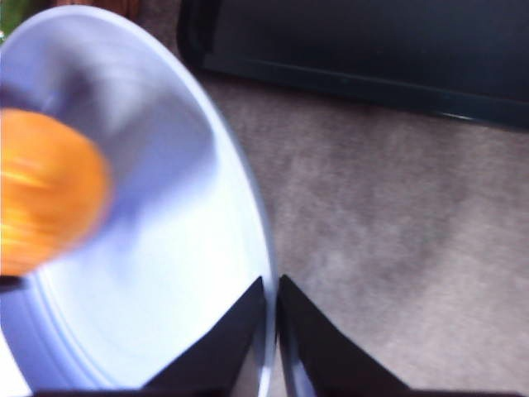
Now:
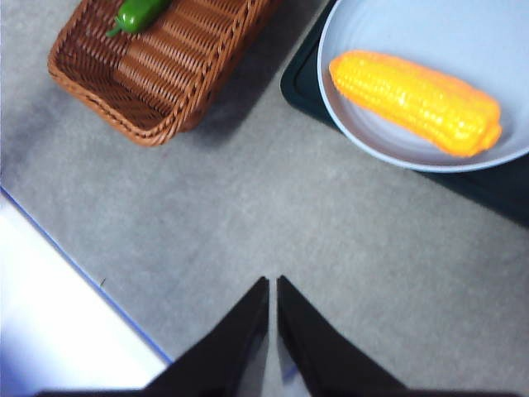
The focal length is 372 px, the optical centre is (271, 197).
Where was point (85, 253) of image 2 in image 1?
hidden
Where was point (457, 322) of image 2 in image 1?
[507, 338]
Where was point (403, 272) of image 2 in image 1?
[403, 271]
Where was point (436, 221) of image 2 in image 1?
[434, 177]
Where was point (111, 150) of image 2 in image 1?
hidden
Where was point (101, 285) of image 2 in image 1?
hidden
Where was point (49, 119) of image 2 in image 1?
hidden
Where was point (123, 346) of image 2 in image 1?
out of view
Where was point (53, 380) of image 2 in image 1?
out of view
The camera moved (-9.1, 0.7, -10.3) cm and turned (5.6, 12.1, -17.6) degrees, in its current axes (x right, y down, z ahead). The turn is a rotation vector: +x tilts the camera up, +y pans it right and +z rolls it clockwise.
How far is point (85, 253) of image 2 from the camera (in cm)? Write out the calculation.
Same point in image 1: hidden, so can't triangulate
Depth ≈ 38.9 cm
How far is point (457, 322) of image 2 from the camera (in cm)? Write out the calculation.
Same point in image 1: (507, 338)
Lens distortion: small
With the camera's turn undone = (507, 338) rotated by (-5.6, -12.1, 17.6) degrees = (364, 417)
Shift in y = 417 - 322 = 95 px
Pixels from centre = 417 - 197 = 220 px
Depth = (focal length * move down - pixels from centre * move ahead) / shift = (372 * 0.7 - 220 * (-10.3)) / 95 = (260.4 - (-2266)) / 95 = 2526.4 / 95 = 26.6 cm
